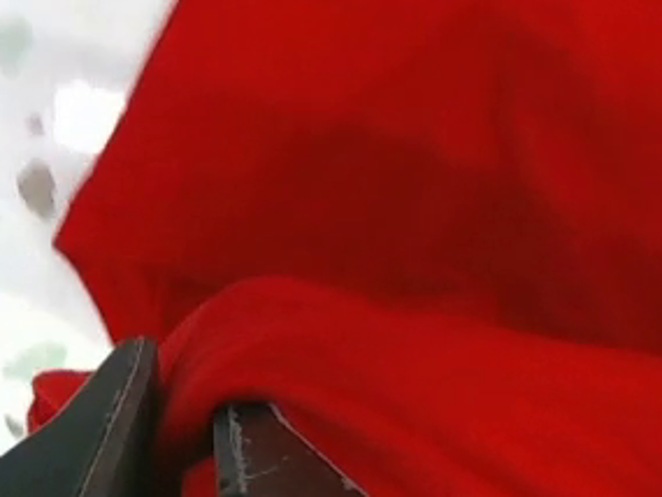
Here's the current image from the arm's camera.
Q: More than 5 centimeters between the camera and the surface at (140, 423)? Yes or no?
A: yes
